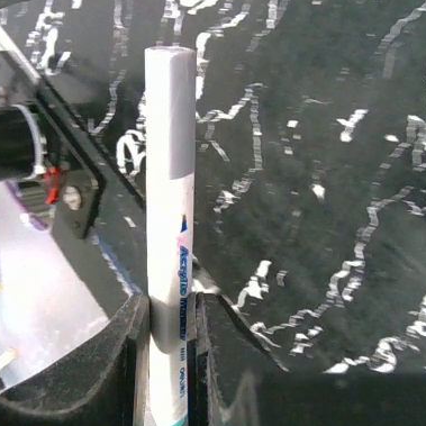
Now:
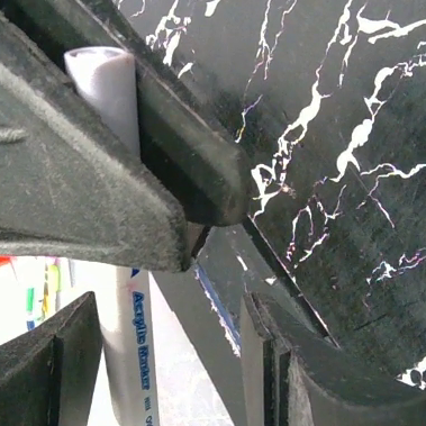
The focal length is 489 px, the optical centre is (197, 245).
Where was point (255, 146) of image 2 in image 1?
[124, 115]
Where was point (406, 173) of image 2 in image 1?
[228, 115]
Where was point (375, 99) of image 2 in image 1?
[202, 59]
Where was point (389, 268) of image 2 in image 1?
[229, 195]
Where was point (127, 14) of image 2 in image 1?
[11, 15]
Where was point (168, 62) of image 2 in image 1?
[51, 53]
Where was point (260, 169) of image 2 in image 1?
[130, 134]
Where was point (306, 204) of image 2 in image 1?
hidden
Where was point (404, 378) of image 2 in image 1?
[251, 285]
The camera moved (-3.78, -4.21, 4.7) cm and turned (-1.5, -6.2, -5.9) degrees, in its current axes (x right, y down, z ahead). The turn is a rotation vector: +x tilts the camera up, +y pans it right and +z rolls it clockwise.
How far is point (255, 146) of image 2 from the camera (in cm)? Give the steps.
Same point in image 1: (124, 115)
Lens distortion: small
Without the rotation = (124, 115) rotated by (1.5, 6.2, 5.9) degrees = (191, 98)
Disparity in x = 191 - 255 = -64 px
Pixels from centre = 191 - 197 = -6 px
Depth = (focal length * move right - pixels from centre * move ahead) / disparity = (489 * (-3.78) - (-6) * 4.7) / (-64) = (-1848.42 - (-28.2)) / (-64) = -1820.22 / (-64) = 28.4 cm
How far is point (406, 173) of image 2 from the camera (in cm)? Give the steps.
Same point in image 1: (228, 115)
Lens distortion: small
Without the rotation = (228, 115) rotated by (1.5, 6.2, 5.9) degrees = (296, 106)
Disparity in x = 296 - 406 = -110 px
Pixels from centre = 296 - 197 = 99 px
Depth = (focal length * move right - pixels from centre * move ahead) / disparity = (489 * (-3.78) - 99 * 4.7) / (-110) = (-1848.42 - 465.3) / (-110) = -2313.72 / (-110) = 21.0 cm
